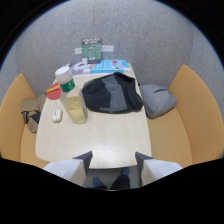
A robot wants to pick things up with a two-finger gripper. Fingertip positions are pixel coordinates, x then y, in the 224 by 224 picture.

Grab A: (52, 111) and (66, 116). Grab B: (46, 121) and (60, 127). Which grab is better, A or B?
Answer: A

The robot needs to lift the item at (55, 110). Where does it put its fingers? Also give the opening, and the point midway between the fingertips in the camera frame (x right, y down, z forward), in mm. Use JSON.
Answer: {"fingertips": [[50, 117], [66, 114]], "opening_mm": 82, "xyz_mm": [-221, 15, 308]}

